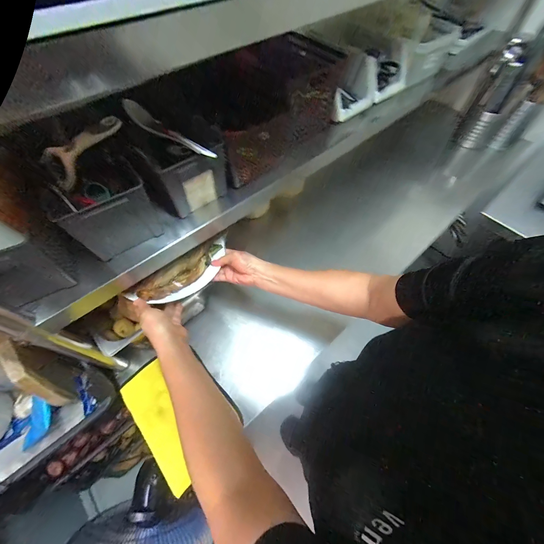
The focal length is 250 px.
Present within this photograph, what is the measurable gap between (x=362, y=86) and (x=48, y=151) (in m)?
0.750

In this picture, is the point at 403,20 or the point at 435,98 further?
the point at 435,98

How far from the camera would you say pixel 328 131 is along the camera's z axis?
0.699 metres

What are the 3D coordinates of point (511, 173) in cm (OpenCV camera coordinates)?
(111.9, -46.0, 115.2)

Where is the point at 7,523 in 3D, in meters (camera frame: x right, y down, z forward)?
(-0.902, 0.860, 0.842)

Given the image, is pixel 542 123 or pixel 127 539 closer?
pixel 127 539

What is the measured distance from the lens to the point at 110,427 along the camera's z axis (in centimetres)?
79.2

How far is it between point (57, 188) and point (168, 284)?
0.781ft

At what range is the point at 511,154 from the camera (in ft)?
3.748

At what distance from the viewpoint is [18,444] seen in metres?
0.574

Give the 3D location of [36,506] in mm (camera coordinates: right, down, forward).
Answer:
(-872, 867, 914)

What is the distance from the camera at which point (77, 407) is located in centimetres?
63.7

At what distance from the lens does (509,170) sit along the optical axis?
45.46 inches

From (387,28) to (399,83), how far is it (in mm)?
143

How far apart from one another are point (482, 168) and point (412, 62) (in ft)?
2.645

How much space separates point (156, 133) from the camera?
0.468 metres

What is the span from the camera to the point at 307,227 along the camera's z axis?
5.055ft

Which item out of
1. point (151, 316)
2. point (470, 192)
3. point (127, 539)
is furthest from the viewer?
point (470, 192)

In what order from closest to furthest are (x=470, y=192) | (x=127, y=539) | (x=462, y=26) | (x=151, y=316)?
1. (x=151, y=316)
2. (x=127, y=539)
3. (x=462, y=26)
4. (x=470, y=192)

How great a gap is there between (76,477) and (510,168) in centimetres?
218.2

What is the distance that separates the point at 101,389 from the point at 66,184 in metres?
0.435

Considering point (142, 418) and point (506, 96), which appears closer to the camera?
point (142, 418)

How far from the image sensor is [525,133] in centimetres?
106.8
